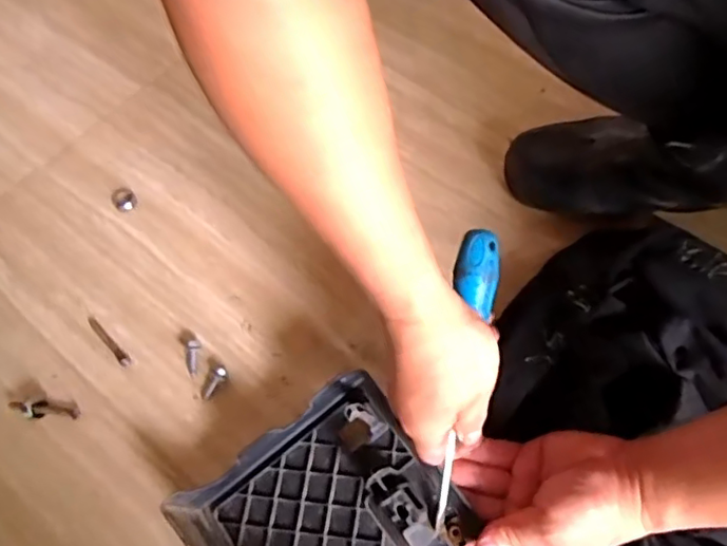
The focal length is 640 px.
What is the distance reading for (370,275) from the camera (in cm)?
34.2

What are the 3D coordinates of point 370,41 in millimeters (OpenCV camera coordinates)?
(4, -109, 302)

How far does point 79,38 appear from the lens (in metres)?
0.737

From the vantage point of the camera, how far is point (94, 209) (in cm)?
61.7

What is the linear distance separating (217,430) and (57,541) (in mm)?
132

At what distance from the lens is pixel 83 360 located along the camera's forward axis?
53.5 centimetres

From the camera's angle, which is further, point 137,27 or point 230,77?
point 137,27

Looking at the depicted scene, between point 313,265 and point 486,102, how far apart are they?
0.803 feet

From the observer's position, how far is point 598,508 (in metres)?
0.360

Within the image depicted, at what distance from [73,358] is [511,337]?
35.1 centimetres

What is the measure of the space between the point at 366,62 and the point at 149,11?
53.6cm

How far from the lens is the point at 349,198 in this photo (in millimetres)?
318

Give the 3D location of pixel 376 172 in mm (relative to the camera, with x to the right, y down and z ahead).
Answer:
(7, -50, 321)

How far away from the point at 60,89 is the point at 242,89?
500 millimetres

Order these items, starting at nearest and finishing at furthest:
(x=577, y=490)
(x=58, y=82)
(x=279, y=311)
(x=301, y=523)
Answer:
1. (x=577, y=490)
2. (x=301, y=523)
3. (x=279, y=311)
4. (x=58, y=82)

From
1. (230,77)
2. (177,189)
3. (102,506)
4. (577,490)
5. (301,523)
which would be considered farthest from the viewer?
(177,189)

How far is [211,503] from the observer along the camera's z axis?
0.458 metres

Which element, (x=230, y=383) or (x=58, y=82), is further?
(x=58, y=82)

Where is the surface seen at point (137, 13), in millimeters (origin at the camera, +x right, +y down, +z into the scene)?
(-250, -290, 745)

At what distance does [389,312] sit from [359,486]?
0.478 feet

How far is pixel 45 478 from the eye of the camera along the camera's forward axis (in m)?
0.501

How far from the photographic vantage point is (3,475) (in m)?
0.507

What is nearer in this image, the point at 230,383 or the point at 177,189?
the point at 230,383
